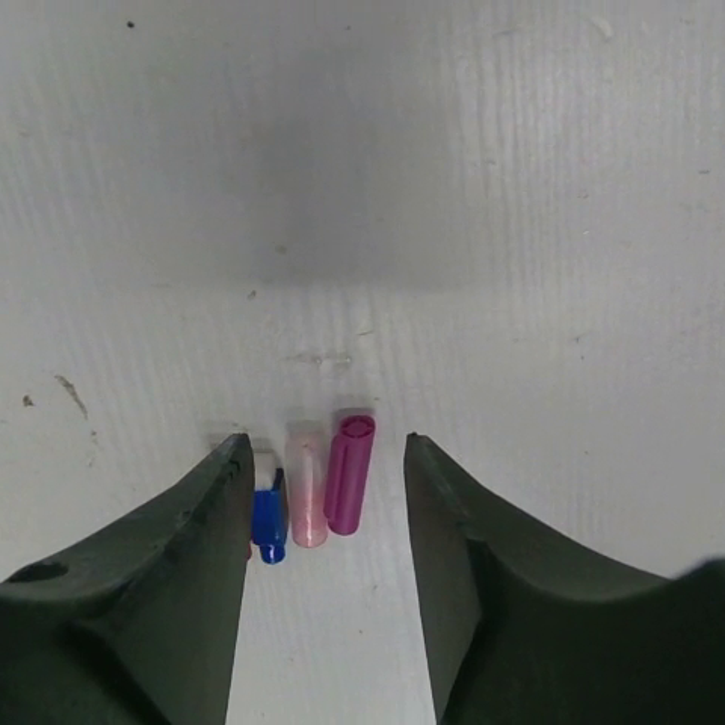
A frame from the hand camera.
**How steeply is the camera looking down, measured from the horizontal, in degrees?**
64 deg.

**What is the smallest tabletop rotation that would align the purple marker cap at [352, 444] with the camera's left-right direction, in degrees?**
82 deg.

